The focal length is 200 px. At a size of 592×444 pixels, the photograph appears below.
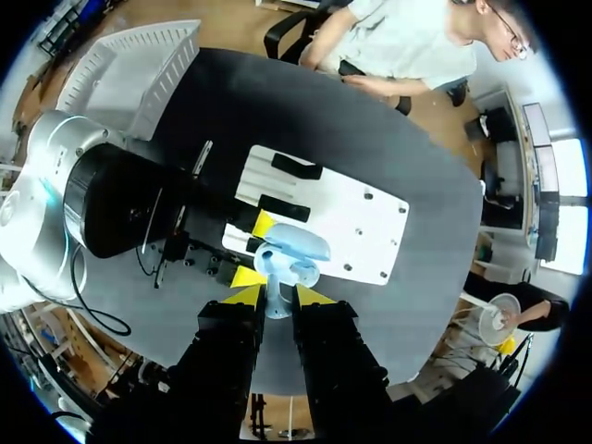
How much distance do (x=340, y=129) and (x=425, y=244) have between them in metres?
0.296

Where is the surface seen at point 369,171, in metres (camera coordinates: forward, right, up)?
(0.311, 0.145, 0.077)

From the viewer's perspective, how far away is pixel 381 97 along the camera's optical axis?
1.694 feet

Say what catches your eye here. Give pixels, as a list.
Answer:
- earbud [277, 305]

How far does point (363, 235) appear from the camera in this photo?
0.305 m

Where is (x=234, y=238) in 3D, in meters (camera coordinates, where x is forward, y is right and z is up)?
(0.276, -0.074, -0.032)

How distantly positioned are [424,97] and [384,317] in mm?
1814

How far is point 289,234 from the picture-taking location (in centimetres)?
13.0

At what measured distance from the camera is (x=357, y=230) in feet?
0.991

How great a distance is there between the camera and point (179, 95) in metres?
0.259

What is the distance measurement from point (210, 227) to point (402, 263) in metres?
0.355

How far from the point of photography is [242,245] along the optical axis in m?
0.278

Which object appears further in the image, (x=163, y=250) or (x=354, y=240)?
(x=354, y=240)

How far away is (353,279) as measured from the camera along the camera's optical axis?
0.312 metres

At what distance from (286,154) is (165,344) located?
421mm

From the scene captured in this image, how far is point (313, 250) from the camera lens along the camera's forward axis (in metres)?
0.128

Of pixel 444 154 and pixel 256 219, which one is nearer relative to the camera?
pixel 256 219

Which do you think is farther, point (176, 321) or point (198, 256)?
point (176, 321)
